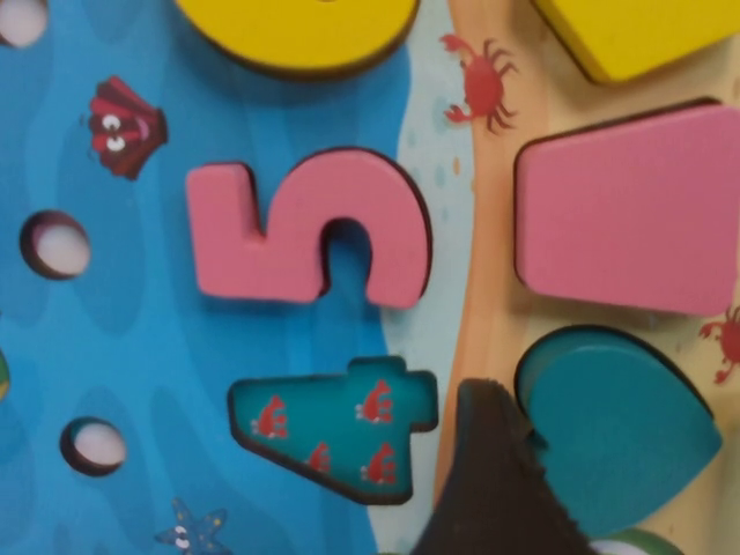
**Is the dark-teal heart at (619, 422) more distant from the camera than 190 millimetres?**
no

**Is the point at (406, 21) more distant from the camera than 50 millimetres?**
yes

**Is the point at (510, 87) more distant from the camera than 300 millimetres?**
no

**Is the point at (419, 23) more distant from the camera than 200 millimetres?**
no

**Is the point at (57, 22) more distant from the camera than 50 millimetres?**
yes

